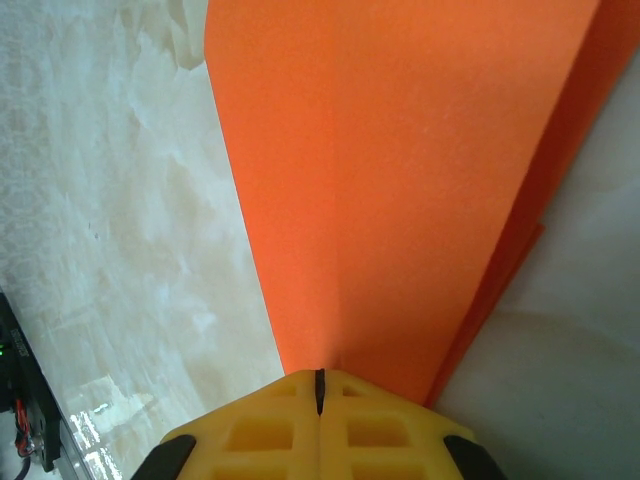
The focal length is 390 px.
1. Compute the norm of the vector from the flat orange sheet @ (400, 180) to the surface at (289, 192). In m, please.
My estimate is 0.030m.
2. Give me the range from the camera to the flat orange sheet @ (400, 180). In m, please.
Approximately 0.073m.
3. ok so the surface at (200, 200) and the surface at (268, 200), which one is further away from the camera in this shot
The surface at (200, 200), by depth.
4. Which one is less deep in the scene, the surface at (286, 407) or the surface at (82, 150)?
The surface at (286, 407) is nearer.
